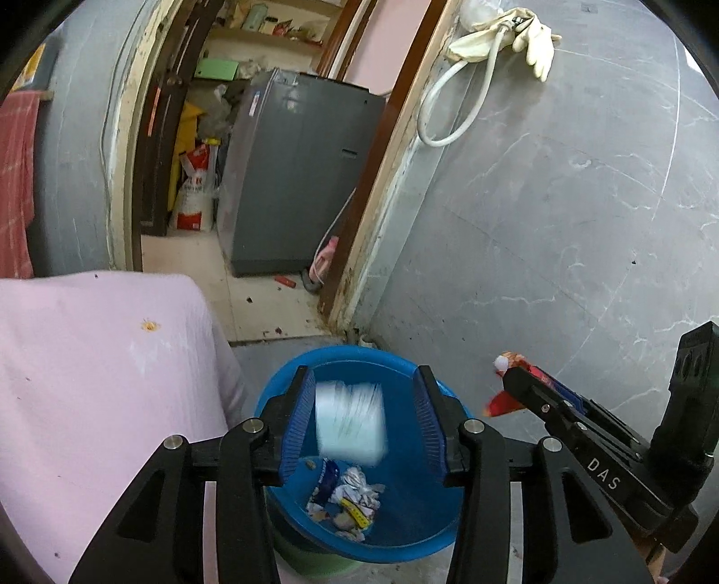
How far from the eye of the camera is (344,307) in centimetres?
96.1

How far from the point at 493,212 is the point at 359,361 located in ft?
1.64

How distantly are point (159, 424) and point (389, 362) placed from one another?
29.7 centimetres

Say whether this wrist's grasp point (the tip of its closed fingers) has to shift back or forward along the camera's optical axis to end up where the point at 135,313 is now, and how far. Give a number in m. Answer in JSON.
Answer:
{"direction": "forward", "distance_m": 0.033}

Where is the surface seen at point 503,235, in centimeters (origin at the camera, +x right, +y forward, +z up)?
(33.7, 57.5, 15.9)

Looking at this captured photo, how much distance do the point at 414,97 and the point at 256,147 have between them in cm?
54.3

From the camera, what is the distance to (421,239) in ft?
2.65

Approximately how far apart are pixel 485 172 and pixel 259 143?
2.374ft

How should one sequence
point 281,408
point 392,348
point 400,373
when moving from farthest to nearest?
point 392,348
point 400,373
point 281,408

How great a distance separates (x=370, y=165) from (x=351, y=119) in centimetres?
32.2

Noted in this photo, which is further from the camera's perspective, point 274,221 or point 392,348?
point 274,221

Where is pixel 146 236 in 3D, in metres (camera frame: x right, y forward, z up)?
(-1.123, 1.089, 0.346)

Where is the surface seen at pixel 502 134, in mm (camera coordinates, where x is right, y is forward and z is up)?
(357, 534, 424)

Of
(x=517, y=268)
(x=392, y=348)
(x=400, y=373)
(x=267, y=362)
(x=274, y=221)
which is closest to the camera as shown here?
(x=400, y=373)

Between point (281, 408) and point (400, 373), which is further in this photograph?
point (400, 373)

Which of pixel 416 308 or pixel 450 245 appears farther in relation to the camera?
pixel 416 308

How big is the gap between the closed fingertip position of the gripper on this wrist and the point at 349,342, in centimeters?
86.5

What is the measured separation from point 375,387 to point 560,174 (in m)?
0.57

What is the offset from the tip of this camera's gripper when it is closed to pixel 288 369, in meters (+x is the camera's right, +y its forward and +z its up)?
(-0.079, 0.157, -0.037)

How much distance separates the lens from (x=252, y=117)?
773 millimetres

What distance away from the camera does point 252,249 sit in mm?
1041

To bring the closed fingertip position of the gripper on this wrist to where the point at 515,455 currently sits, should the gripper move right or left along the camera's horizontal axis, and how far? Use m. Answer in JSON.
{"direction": "right", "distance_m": 0.046}

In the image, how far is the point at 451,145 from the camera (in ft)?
2.22

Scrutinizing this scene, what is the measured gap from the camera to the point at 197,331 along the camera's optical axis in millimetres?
194

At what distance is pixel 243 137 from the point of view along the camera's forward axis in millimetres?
856

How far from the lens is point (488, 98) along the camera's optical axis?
539 mm

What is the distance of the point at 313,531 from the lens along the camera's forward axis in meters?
0.15
